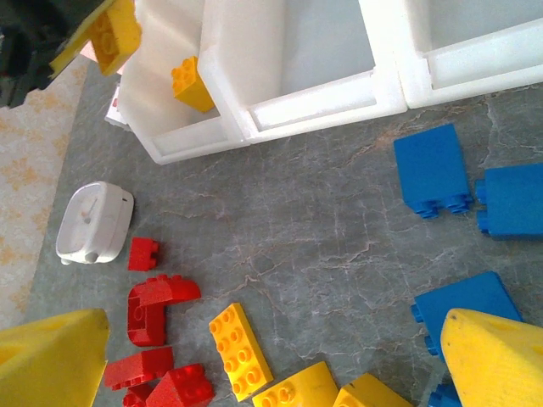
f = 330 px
The yellow brick at (246, 366) stays put; if you carried the blue lego at (428, 156) there, would you move it right or left across the image?
Answer: Left
which direction in depth does the yellow brick at (246, 366) travel to get to the blue brick at (510, 191): farther from the camera or closer to it?
Answer: Closer
Looking at this wrist camera image, in which direction, left or right, would the blue brick at (510, 191) have to be shifted to sit in line with the gripper?
Answer: Left
